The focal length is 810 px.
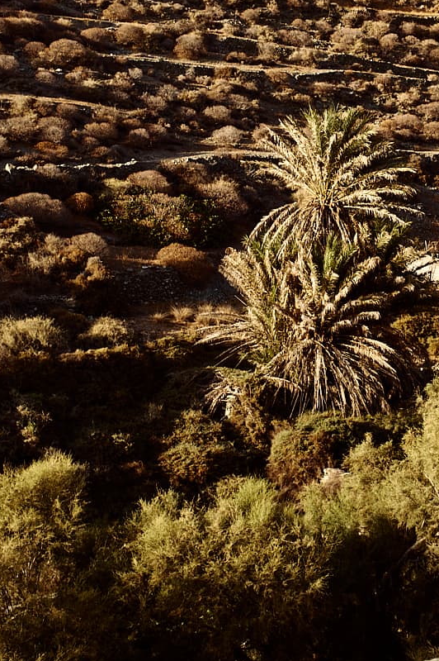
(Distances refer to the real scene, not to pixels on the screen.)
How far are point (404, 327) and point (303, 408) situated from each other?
9.27 feet

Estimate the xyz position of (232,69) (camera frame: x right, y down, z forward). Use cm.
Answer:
(49, -1183, 3604)

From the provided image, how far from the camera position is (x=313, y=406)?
15393 mm

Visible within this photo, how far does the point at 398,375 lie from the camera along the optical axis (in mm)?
14978

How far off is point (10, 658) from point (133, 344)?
1230 cm

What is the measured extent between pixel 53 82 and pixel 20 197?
981cm

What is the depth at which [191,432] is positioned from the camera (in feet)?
50.8

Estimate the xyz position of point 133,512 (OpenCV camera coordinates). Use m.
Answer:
(-1.06, 2.26, 11.33)

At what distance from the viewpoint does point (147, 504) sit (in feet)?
33.2

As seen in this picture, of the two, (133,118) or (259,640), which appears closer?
(259,640)

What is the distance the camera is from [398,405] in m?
14.9

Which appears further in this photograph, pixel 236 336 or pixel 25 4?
pixel 25 4

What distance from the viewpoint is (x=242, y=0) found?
1668 inches

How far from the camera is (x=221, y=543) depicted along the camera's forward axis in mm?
8650

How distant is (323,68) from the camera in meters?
37.8

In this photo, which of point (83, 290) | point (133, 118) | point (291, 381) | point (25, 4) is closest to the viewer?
point (291, 381)

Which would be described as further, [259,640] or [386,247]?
[386,247]

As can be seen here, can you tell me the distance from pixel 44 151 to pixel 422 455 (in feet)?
68.5

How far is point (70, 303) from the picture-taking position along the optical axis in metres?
21.1

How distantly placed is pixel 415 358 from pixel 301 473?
347 cm

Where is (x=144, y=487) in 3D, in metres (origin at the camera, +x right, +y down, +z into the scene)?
(-1.14, 2.41, 14.03)

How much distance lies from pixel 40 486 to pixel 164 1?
121 feet

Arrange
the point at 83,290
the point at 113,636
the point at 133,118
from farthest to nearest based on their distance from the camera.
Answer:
the point at 133,118, the point at 83,290, the point at 113,636
